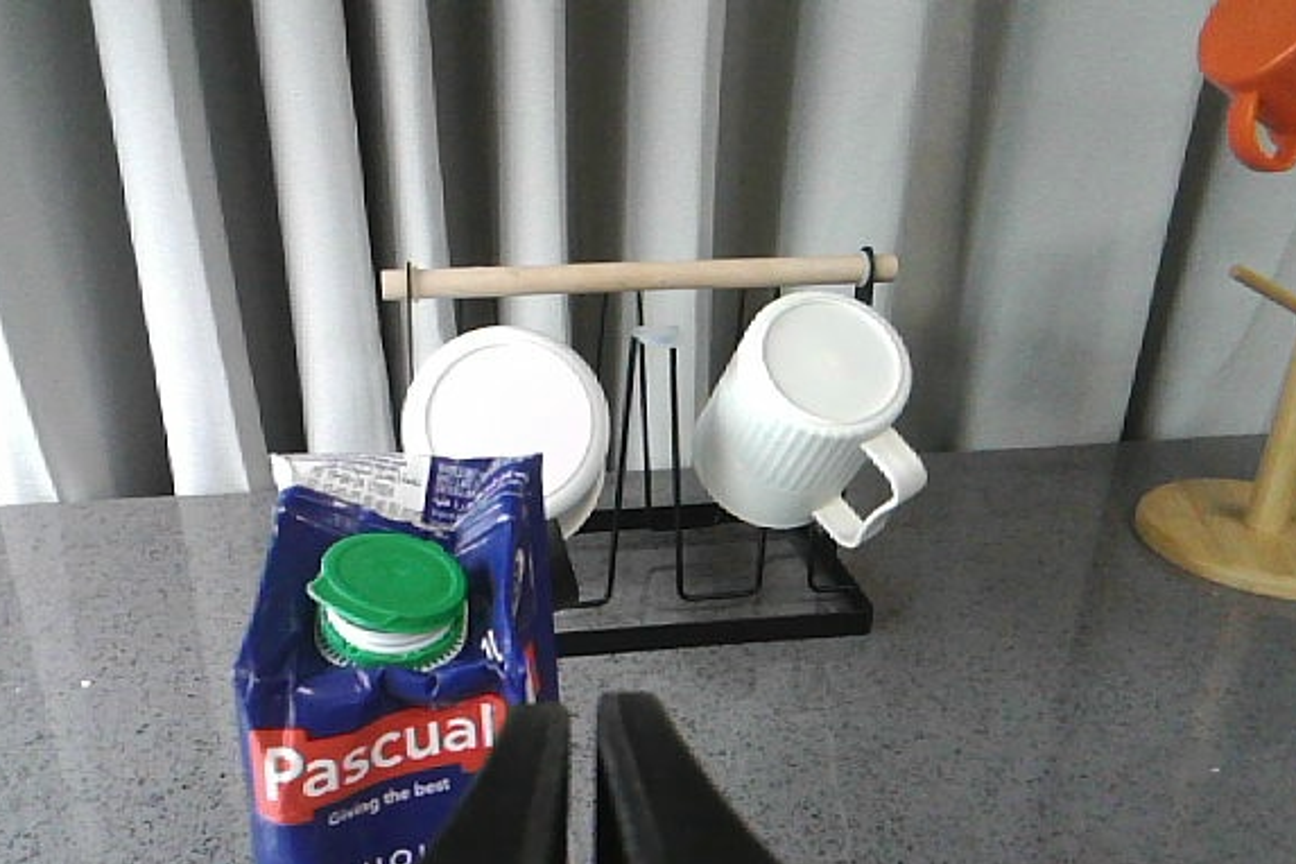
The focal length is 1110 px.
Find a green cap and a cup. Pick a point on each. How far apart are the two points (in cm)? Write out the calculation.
Green cap: pixel (390, 582), depth: about 22.9 cm
Cup: pixel (813, 390), depth: about 48.4 cm
Offset across the image: about 14.9 cm
Depth offset = 48.4 - 22.9 = 25.5 cm
Straight-line distance = sqrt(offset across the image^2 + depth offset^2) = sqrt(14.9^2 + 25.5^2) = 29.5 cm
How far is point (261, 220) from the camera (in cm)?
67.5
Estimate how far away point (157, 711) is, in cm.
50.6
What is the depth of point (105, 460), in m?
0.709
